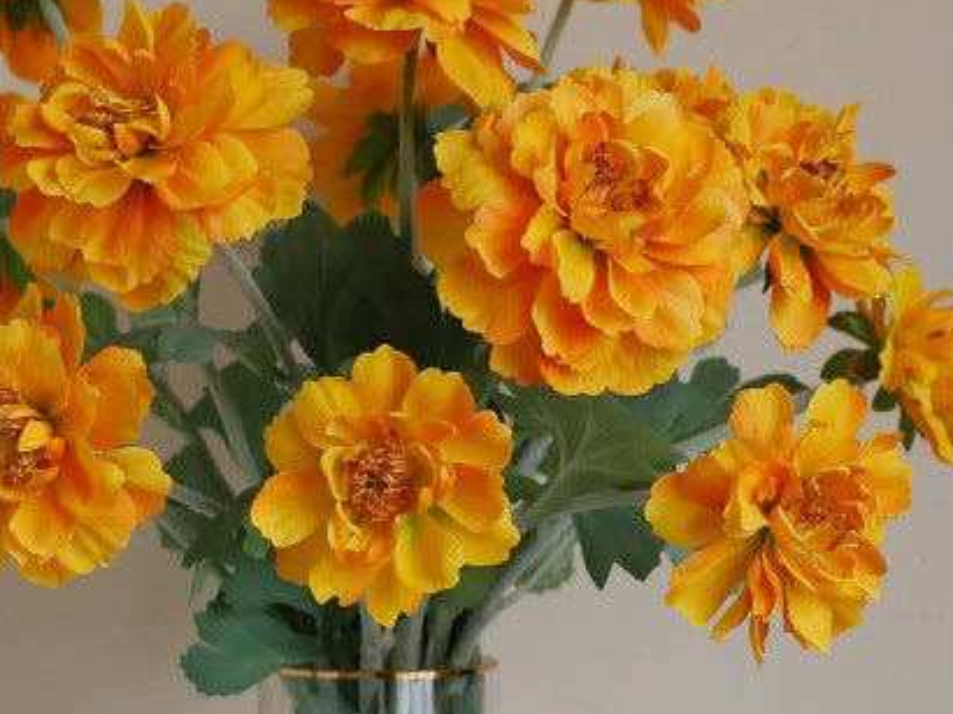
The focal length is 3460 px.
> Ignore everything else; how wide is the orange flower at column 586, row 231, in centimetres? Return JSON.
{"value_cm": 10.1}
